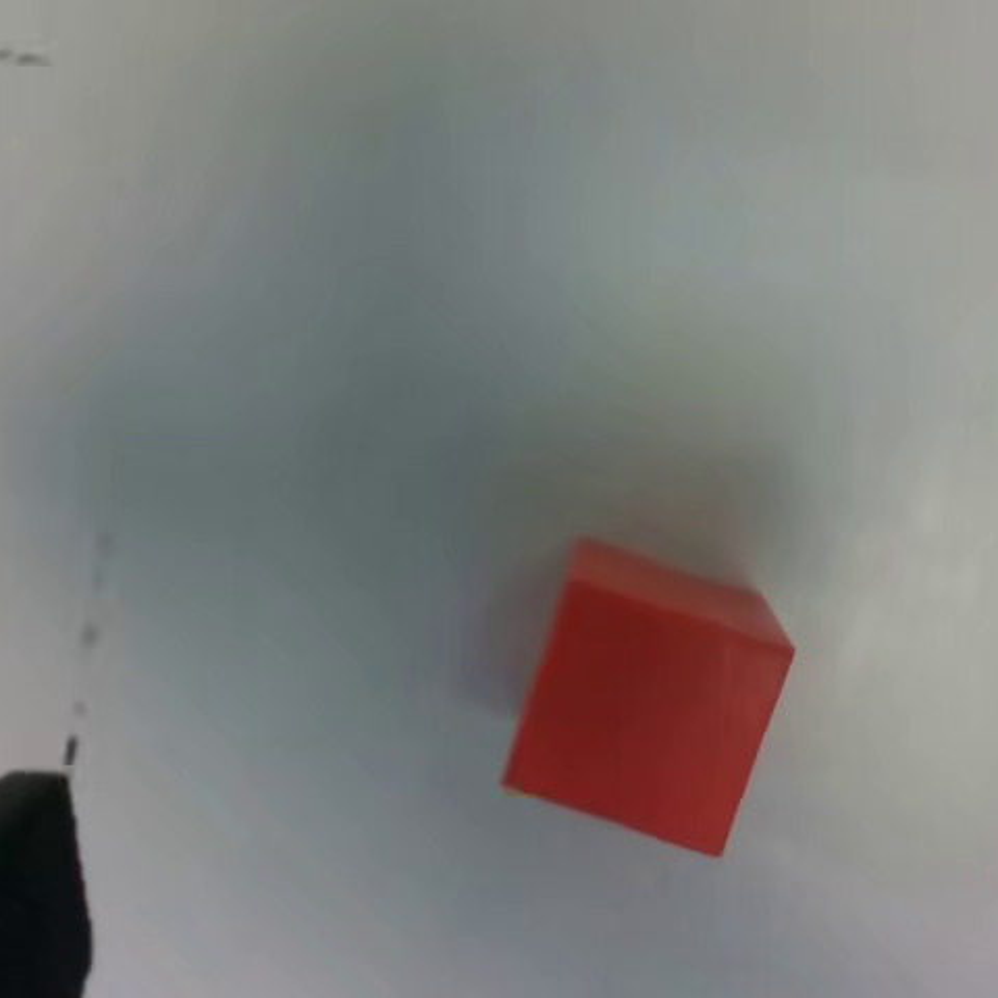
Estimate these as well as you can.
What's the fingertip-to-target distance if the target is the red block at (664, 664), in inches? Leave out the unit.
3.8
